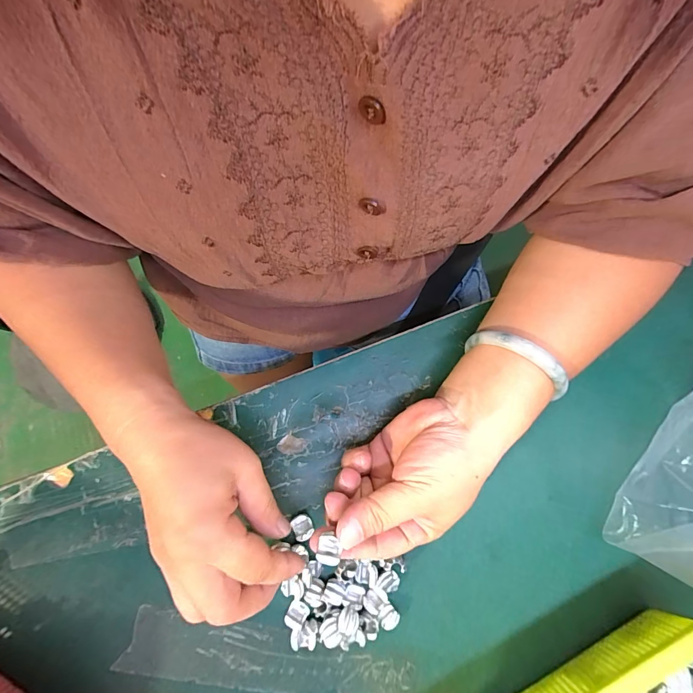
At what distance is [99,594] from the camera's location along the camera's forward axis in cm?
25.8

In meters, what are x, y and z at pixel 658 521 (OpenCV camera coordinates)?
(0.231, 0.129, 0.272)

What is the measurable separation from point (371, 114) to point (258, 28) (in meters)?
0.052

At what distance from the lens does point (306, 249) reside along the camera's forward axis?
0.721 ft

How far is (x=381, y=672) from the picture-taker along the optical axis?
26.1cm

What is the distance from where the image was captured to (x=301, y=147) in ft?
0.572

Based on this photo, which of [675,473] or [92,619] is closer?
[92,619]

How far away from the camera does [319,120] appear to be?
163mm

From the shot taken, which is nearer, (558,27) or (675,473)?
(558,27)

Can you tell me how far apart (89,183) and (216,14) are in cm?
10.0

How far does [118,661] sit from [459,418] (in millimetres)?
283

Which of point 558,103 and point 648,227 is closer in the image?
point 558,103

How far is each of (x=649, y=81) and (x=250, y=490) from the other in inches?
11.10

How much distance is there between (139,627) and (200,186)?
29.3 cm

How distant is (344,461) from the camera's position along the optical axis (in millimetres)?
241

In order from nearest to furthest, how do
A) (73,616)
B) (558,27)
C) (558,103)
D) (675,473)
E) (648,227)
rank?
(558,27) < (558,103) < (648,227) < (73,616) < (675,473)

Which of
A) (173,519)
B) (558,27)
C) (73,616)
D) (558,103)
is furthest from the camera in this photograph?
(73,616)

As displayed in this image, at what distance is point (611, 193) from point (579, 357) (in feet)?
0.324

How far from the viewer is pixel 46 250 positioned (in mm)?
236

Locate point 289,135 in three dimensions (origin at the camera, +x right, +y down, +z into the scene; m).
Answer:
(-0.026, -0.098, 0.171)

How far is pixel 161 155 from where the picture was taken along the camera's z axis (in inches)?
6.50

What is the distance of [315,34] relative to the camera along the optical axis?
0.473 feet

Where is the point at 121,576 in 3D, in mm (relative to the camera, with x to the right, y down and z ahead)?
(-159, 162, 260)
